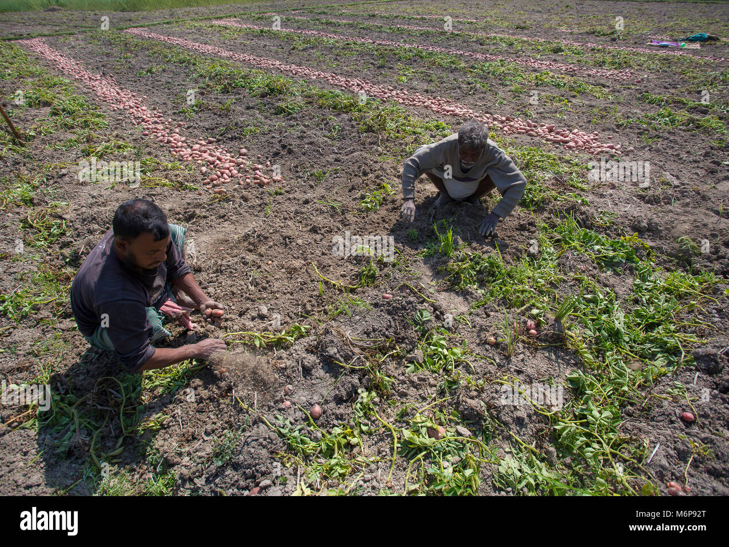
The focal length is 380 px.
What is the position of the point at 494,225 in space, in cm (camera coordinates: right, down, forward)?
(133, -49, 388)

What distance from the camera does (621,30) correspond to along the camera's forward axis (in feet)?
33.3

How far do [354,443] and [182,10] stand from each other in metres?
17.1

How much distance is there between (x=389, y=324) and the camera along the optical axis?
319 cm

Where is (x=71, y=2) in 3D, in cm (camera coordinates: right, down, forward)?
(-1085, -1003, 1398)

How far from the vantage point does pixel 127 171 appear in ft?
16.6

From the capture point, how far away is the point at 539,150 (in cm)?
528

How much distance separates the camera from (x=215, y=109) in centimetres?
642

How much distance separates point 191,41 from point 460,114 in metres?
8.18

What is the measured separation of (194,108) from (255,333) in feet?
16.9

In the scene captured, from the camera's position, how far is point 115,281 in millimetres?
2346

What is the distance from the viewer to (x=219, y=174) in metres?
5.02

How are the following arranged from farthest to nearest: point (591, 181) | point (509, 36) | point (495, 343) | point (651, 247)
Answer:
1. point (509, 36)
2. point (591, 181)
3. point (651, 247)
4. point (495, 343)

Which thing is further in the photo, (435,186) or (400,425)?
(435,186)

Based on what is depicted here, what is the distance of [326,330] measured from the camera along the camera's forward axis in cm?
317

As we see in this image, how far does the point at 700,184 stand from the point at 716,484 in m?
3.85

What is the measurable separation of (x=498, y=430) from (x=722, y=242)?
322 centimetres

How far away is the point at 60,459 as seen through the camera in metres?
2.52

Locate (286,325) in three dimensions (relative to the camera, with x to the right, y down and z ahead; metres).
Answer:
(-0.68, 0.45, 3.29)

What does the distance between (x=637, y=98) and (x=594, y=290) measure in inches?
201
